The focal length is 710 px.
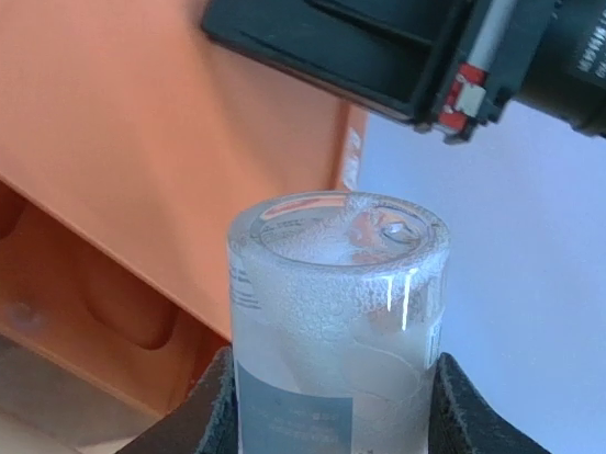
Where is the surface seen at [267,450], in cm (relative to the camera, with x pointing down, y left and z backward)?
(4.1, 0.6, -12.7)

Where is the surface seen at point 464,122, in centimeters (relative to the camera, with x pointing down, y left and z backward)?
(-3.2, -5.0, -21.8)

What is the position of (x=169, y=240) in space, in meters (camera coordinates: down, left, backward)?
(0.004, 0.038, -0.209)

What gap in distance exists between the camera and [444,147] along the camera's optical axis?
573 mm

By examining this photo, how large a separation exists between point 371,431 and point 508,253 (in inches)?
19.14

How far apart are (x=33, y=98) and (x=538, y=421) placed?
0.565 metres

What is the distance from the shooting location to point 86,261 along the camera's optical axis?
0.266 meters

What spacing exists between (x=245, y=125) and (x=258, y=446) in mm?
151

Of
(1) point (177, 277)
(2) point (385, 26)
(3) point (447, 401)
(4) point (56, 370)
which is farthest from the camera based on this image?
(4) point (56, 370)

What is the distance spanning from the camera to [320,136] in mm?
296

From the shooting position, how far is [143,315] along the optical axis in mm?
279

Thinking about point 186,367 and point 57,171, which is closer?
point 57,171

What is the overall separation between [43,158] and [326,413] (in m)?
0.106

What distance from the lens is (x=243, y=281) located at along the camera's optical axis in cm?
12.4

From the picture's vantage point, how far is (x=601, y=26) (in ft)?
0.701

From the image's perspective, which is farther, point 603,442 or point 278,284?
point 603,442

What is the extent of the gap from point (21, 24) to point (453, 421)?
15.4 cm

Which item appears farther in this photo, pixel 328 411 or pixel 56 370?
pixel 56 370

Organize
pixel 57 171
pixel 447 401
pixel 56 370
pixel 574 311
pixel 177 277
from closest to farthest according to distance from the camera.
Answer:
1. pixel 447 401
2. pixel 57 171
3. pixel 177 277
4. pixel 56 370
5. pixel 574 311

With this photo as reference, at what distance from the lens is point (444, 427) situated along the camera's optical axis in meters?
0.108

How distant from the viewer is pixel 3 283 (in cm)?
23.8

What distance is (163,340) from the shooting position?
0.284 metres
